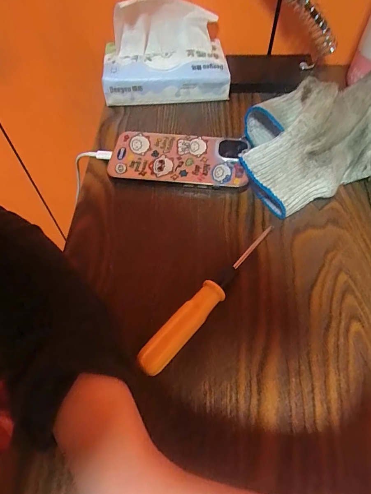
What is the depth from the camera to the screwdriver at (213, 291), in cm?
25.1
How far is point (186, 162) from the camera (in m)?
0.327
